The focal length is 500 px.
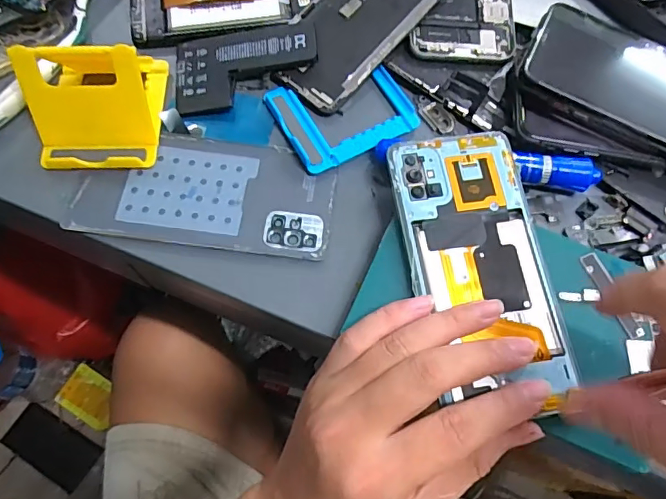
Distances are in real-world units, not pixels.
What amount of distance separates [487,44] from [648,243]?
167mm

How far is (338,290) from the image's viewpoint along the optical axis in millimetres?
285

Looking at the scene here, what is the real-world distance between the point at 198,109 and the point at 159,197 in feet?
0.22

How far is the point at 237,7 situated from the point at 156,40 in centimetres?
6.0

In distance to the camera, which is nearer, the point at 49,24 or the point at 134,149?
the point at 134,149

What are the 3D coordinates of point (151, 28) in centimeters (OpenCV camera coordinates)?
(-12.4, -15.0, 33.7)

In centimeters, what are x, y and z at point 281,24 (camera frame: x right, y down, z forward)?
(-3.5, -15.3, 33.7)

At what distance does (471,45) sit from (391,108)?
0.07 metres

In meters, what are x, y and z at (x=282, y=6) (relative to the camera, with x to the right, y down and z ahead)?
(-0.035, -0.169, 0.345)

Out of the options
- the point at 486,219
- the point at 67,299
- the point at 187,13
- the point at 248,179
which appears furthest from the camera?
the point at 67,299

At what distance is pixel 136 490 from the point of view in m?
0.43

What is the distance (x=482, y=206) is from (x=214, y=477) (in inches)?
13.42

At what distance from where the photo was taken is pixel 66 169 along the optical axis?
0.992ft

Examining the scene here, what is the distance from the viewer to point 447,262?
26.8cm

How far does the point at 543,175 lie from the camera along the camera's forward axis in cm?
30.0

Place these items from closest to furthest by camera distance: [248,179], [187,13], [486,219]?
1. [486,219]
2. [248,179]
3. [187,13]

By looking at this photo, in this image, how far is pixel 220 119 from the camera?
0.32 metres

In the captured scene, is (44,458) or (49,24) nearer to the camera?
(49,24)

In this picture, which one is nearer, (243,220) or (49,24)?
(243,220)

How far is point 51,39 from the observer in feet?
1.12

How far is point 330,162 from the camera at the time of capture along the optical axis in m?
0.31

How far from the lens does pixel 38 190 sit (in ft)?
0.98

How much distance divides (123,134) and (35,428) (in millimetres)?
844
